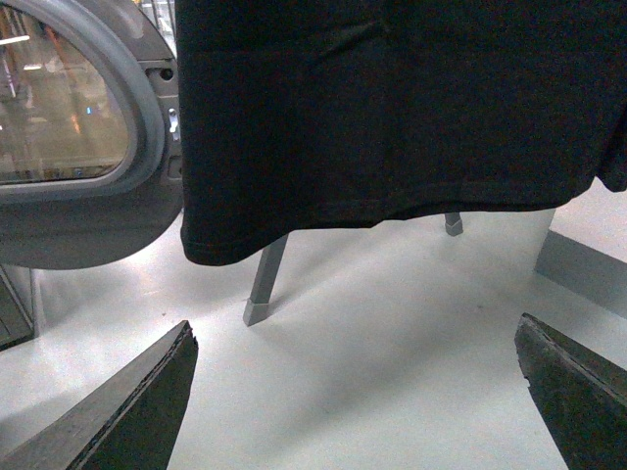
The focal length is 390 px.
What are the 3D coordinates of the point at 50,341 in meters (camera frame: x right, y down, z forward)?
(-0.553, 0.213, 0.810)

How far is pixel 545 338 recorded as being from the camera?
88 mm

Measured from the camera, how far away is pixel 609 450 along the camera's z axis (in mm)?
72

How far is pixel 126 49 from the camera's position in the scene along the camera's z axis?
357mm

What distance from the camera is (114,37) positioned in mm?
350

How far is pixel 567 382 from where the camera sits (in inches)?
3.19

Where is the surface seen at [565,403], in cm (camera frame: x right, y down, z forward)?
(5.3, 3.5, 8.2)

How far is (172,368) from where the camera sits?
85 mm

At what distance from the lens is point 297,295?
0.855 metres

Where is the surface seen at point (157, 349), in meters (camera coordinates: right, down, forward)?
(-0.034, 0.024, 0.084)

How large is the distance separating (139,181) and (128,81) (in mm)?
97

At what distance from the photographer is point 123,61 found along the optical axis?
0.356m

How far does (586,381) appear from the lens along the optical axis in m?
0.076
